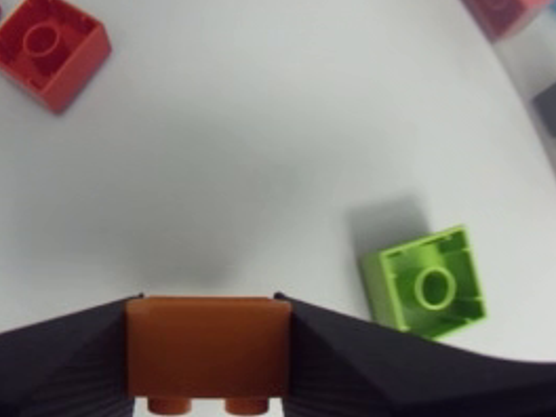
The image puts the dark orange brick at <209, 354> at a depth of 9.4 cm.
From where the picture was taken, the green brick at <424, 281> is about 15.0 cm away.
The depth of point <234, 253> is 15.4 cm.
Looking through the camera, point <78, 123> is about 15.4 cm away.
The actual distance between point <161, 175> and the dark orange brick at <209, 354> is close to 7.8 cm.
